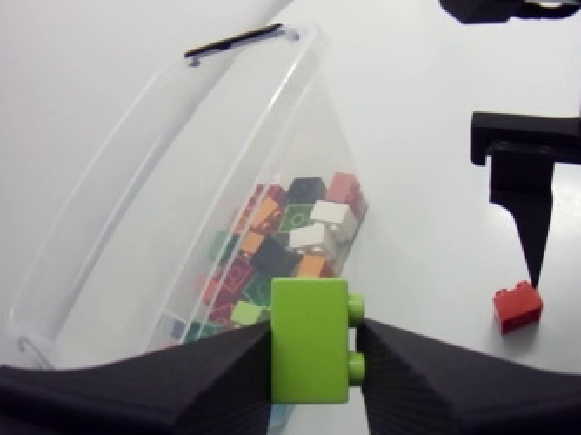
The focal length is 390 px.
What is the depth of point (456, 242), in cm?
30.9
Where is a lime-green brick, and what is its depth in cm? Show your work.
Position in the image: (312, 340)
Opposite edges: (316, 277), (316, 404)
Size in the image = 404 - 277 = 127 px
True size ≈ 3.2 cm
Depth = focal length · true size / size in the image = 390 · 3.2 / 127 = 9.8 cm
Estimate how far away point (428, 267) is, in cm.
30.8
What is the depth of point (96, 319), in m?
0.279
